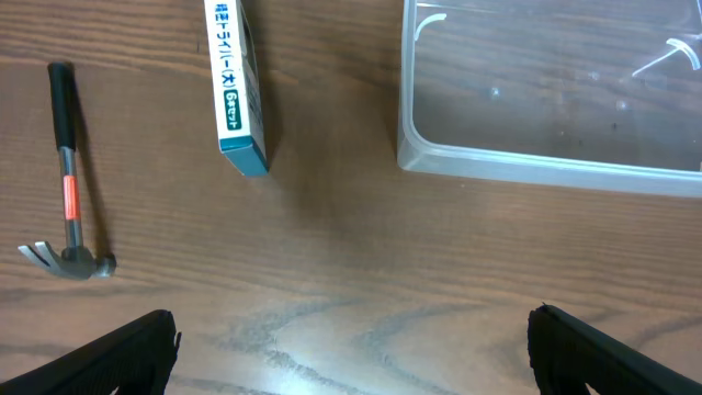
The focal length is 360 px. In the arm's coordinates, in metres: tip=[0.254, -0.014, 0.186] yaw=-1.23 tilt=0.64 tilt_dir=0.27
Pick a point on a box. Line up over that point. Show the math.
Box: pixel (233, 56)
Spot straight below the gripper: (337, 283)
Error right in the picture ~ -0.073 m
Error up in the picture ~ 0.149 m
Picture right, in the arm's axes = (cos(yaw), sin(yaw)) = (cos(-1.23), sin(-1.23)) = (0.334, -0.942)
Picture up, in the arm's axes = (-sin(yaw), cos(yaw)) = (0.942, 0.334)
Move = error right * picture right + error up * picture up = -0.073 * (0.334, -0.942) + 0.149 * (0.942, 0.334) = (0.116, 0.119) m
Goal = tip + move = (0.254, -0.014) + (0.116, 0.119) = (0.370, 0.105) m
Distance to move = sqrt(0.116**2 + 0.119**2) = 0.166 m
Lined up before moving (within 0.02 m)? 0.166 >= 0.02, so no
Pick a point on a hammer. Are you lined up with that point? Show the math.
Hammer: pixel (77, 267)
Spot straight below the gripper: (337, 283)
Error right in the picture ~ -0.184 m
Error up in the picture ~ 0.010 m
Picture right, in the arm's axes = (cos(yaw), sin(yaw)) = (cos(-1.23), sin(-1.23)) = (0.334, -0.942)
Picture up, in the arm's axes = (-sin(yaw), cos(yaw)) = (0.942, 0.334)
Move = error right * picture right + error up * picture up = -0.184 * (0.334, -0.942) + 0.010 * (0.942, 0.334) = (-0.052, 0.177) m
Goal = tip + move = (0.254, -0.014) + (-0.052, 0.177) = (0.202, 0.163) m
Distance to move = sqrt((-0.052)**2 + 0.177**2) = 0.184 m
Lined up (within 0.02 m)? 0.184 >= 0.02, so no
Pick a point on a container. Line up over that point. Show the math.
Container: pixel (552, 88)
Spot straight below the gripper: (337, 283)
Error right in the picture ~ 0.194 m
Error up in the picture ~ 0.177 m
Picture right, in the arm's axes = (cos(yaw), sin(yaw)) = (cos(-1.23), sin(-1.23)) = (0.334, -0.942)
Picture up, in the arm's axes = (-sin(yaw), cos(yaw)) = (0.942, 0.334)
Move = error right * picture right + error up * picture up = 0.194 * (0.334, -0.942) + 0.177 * (0.942, 0.334) = (0.232, -0.124) m
Goal = tip + move = (0.254, -0.014) + (0.232, -0.124) = (0.486, -0.138) m
Distance to move = sqrt(0.232**2 + (-0.124)**2) = 0.263 m
Lined up before moving (within 0.02 m)? 0.263 >= 0.02, so no
